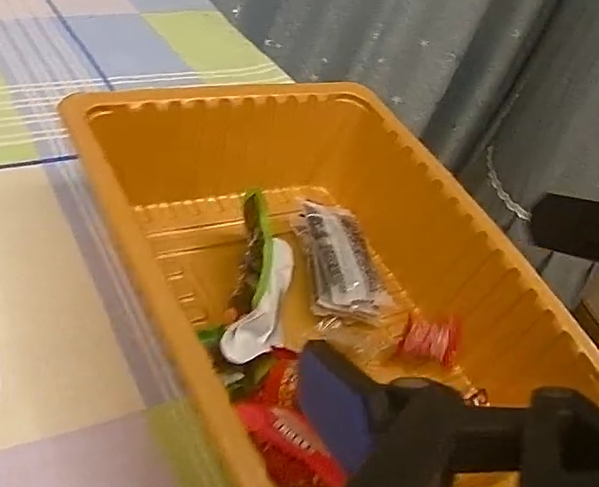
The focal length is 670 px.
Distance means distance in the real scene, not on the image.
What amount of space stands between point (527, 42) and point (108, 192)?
4.289ft

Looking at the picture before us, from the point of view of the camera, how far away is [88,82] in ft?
1.469

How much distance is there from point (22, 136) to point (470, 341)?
30.1 centimetres

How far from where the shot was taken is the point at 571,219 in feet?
0.754

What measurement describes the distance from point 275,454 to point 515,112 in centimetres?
127.7

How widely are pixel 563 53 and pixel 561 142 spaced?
0.598 ft

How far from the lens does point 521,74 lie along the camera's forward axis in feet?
4.646

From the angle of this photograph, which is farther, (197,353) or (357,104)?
(357,104)

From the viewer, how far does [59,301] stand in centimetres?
31.5

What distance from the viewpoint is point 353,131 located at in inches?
17.34

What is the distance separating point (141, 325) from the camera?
0.326m

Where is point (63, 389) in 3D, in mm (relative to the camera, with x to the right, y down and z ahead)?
(-104, 68, 283)

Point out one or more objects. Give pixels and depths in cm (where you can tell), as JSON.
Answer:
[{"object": "black-and-clear packet", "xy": [340, 264]}, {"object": "white-and-green packet", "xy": [267, 307], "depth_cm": 33.0}, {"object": "orange plastic tray", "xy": [505, 251], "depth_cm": 36.7}]

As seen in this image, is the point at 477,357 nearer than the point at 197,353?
No

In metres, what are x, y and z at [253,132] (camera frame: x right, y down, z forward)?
(-0.027, -0.067, 0.402)

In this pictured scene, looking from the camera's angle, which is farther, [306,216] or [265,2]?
[265,2]

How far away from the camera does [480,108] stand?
144.2cm

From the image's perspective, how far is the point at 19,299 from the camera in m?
0.306
